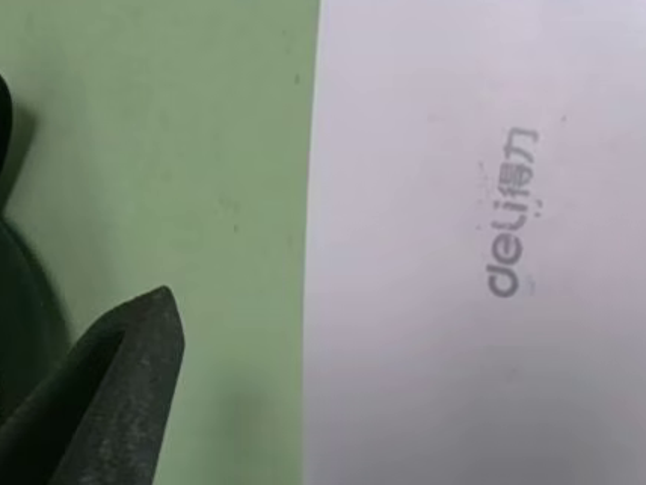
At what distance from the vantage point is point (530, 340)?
13.0 cm

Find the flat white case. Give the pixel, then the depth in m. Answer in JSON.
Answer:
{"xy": [535, 222], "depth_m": 0.127}

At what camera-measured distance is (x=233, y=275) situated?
183 millimetres

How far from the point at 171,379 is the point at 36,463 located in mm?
30

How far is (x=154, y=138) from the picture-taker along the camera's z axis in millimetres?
185

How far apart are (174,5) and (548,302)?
9.0 centimetres

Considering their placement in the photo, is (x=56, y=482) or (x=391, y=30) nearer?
(x=56, y=482)

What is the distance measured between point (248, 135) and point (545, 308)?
0.231 ft

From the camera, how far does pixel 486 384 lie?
133 mm

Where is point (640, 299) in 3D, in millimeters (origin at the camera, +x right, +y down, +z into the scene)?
(42, 7, 124)

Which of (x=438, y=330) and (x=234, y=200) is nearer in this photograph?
(x=438, y=330)

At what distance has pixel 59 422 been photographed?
9.8 cm

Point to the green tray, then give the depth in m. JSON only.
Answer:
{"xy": [189, 449], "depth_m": 0.192}

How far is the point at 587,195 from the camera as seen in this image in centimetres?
12.4

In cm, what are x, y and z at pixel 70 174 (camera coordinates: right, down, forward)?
(-4.6, -1.2, 19.3)

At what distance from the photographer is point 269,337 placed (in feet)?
0.596

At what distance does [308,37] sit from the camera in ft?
0.561

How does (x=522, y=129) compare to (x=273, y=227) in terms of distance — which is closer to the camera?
(x=522, y=129)
